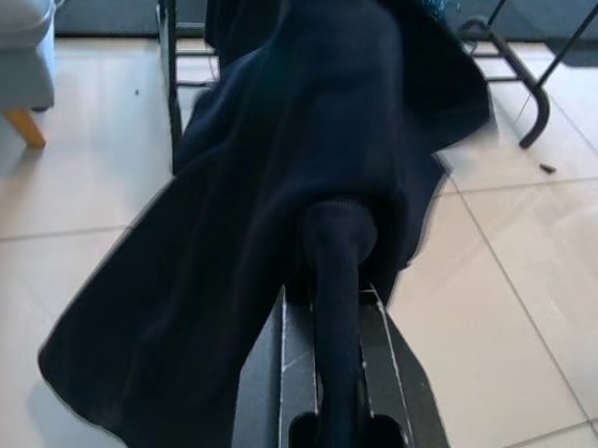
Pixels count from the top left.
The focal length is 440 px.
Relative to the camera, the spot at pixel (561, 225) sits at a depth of 1.10 metres.
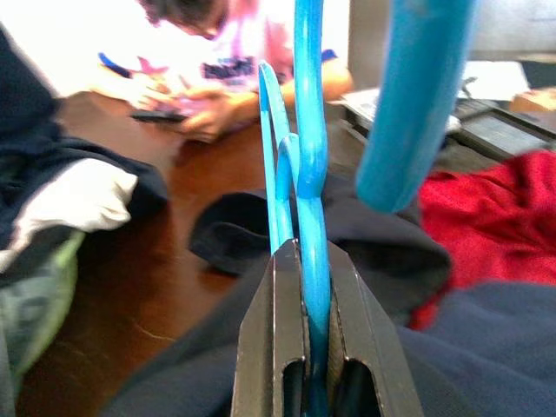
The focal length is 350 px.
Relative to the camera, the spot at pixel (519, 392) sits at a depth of 0.14 metres.
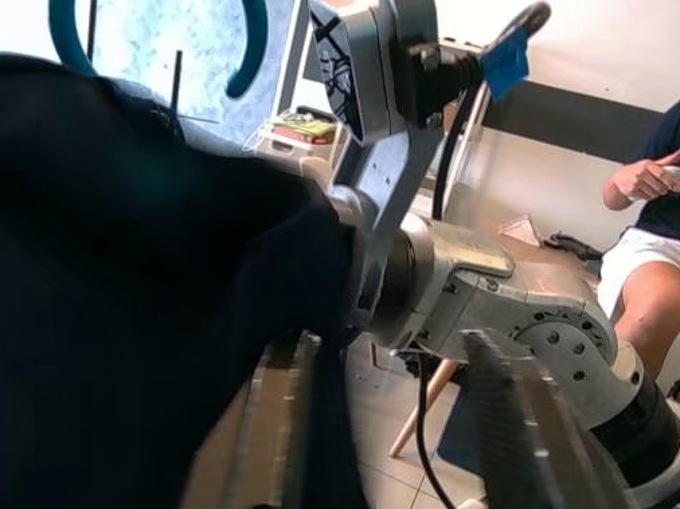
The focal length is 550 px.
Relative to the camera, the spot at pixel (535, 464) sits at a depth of 0.07 metres.
